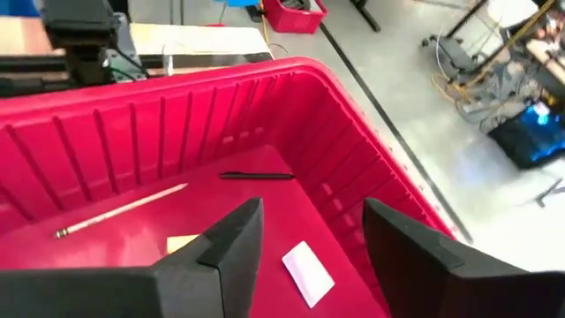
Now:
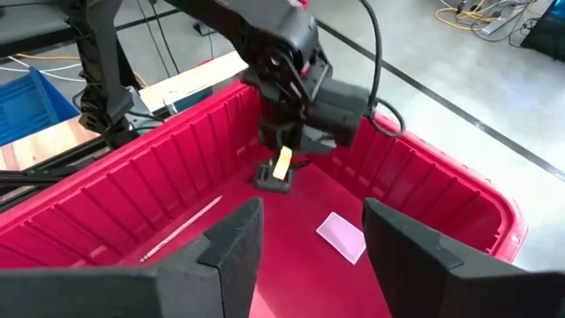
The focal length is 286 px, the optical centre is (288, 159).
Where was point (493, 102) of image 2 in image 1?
[451, 174]
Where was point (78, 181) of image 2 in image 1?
[4, 109]
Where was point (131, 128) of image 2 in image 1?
[107, 64]
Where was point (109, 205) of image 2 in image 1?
[40, 154]
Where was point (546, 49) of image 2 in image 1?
[505, 145]
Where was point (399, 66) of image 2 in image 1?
[385, 108]
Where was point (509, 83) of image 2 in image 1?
[469, 162]
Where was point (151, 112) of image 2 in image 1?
[137, 55]
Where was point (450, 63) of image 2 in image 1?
[429, 124]
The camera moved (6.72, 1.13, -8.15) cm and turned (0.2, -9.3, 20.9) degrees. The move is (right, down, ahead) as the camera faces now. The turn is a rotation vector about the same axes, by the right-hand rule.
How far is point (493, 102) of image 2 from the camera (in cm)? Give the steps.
In image 1: (451, 174)
Lens distortion: small
Without the rotation = (451, 174) rotated by (-0.2, 9.3, -20.9) degrees = (512, 102)
Parallax in x = 512 - 493 = 19 px
Pixels from centre = 512 - 288 = 224 px
Depth = (focal length * move right - pixels from centre * move ahead) / parallax = (286 * 6.72 - 224 * (-8.15)) / 19 = (1921.92 - (-1825.6)) / 19 = 3747.52 / 19 = 197.2 cm
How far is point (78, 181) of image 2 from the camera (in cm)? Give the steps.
In image 1: (4, 109)
Lens distortion: small
Without the rotation = (4, 109) rotated by (-0.2, 9.3, -20.9) degrees = (84, 200)
Parallax in y = 200 - 181 = 19 px
Pixels from centre = 200 - 159 = 41 px
Depth = (focal length * move down - pixels from centre * move ahead) / parallax = (286 * 1.13 - 41 * (-8.15)) / 19 = (323.18 - (-334.15)) / 19 = 657.33 / 19 = 34.6 cm
